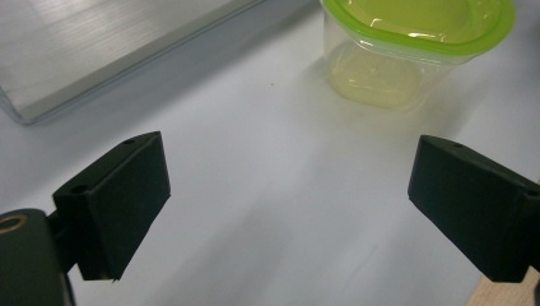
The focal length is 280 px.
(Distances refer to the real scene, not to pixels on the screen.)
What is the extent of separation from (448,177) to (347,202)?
75mm

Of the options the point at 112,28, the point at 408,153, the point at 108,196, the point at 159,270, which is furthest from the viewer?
the point at 112,28

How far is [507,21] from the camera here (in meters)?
0.14

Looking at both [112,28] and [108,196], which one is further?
[112,28]

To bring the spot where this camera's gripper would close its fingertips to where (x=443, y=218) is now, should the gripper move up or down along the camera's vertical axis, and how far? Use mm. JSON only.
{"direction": "down", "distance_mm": 18}

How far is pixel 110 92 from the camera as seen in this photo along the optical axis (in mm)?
188

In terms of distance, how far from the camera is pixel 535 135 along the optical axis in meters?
0.18

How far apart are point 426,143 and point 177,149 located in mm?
132

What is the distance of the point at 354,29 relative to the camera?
0.439 feet

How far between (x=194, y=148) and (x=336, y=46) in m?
0.14

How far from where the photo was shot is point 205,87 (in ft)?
0.64

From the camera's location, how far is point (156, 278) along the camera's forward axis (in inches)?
5.13

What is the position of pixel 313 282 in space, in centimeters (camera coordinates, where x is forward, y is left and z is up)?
(13.2, -2.1, -6.2)

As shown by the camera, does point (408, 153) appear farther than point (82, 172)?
Yes

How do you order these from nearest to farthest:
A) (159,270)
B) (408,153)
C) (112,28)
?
(159,270) < (408,153) < (112,28)

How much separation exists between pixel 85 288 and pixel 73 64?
5.49 inches

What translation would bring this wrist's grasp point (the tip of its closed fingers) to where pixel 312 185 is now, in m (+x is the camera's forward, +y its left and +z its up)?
(0.046, -0.014, -0.016)

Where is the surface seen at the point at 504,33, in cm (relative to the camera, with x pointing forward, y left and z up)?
(13.6, -11.7, 5.9)

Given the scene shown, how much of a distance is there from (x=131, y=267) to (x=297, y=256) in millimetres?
81

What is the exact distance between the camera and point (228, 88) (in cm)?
19.4

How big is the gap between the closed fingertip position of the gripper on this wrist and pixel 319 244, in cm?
5.6

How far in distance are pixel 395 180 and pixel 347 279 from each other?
0.212 feet

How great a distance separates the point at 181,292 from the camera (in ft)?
0.42

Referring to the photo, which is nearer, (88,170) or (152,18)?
(88,170)

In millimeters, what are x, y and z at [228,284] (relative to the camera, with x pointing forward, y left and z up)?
(130, 20, -62)

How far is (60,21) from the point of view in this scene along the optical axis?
20.2cm

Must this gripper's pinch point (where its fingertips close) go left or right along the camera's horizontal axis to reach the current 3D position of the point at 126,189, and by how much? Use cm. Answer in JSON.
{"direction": "left", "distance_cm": 4.9}
